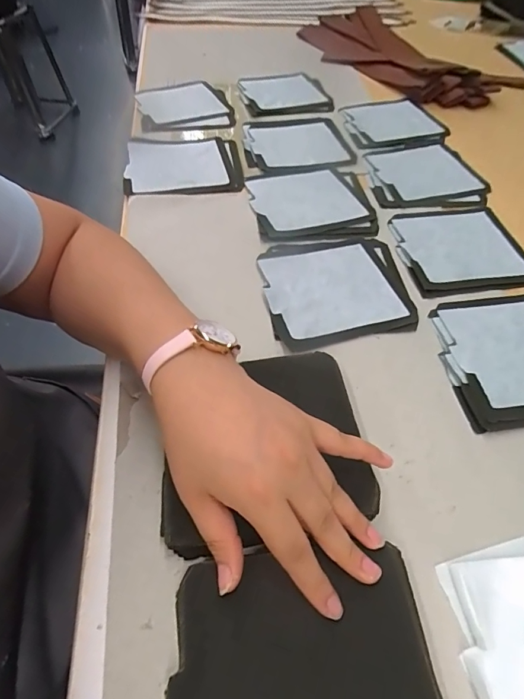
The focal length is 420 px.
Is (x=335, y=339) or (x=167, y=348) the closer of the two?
(x=167, y=348)

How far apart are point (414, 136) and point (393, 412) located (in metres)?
0.454

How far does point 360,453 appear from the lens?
0.269m

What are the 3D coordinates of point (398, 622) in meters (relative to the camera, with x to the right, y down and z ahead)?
(0.076, 0.152, 0.237)

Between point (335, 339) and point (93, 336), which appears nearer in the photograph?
point (93, 336)

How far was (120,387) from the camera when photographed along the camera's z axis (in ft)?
1.101

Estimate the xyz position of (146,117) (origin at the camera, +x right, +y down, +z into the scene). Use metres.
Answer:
(-0.170, -0.341, 0.626)

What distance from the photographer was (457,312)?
39.9 centimetres

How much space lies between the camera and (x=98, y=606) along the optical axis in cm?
24.5

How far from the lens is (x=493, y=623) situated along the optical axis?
0.238 m

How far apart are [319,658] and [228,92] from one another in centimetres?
75.5

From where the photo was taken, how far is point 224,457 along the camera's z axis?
0.225 m

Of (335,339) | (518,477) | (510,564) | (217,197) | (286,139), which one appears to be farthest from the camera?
(286,139)

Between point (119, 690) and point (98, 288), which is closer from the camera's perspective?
point (119, 690)

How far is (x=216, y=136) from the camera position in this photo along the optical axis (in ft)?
1.997

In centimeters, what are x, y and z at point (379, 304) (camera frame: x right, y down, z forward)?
(11.0, -4.2, 39.8)

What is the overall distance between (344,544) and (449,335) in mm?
218

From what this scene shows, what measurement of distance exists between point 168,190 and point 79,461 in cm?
32.0

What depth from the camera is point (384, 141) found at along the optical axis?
0.597 metres

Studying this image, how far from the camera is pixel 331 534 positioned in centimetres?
24.2

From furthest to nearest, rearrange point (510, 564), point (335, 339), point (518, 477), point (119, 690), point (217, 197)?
point (217, 197)
point (335, 339)
point (518, 477)
point (510, 564)
point (119, 690)

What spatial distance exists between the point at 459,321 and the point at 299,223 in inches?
7.62
